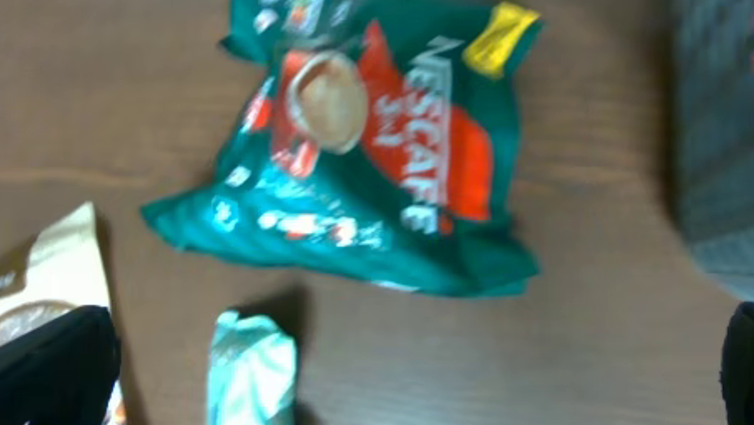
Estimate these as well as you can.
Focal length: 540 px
How far does the small teal packet at 255,349 sit to either side of the jaws?
A. right: 7 cm
B. left: 7 cm
B
Does the TCP fall short of the small teal packet at 255,349 after 7 cm along its heading?
A. No
B. Yes
B
Which direction along the image's vertical axis must the gripper shift to point at the small teal packet at 255,349?
A. down
B. up
A
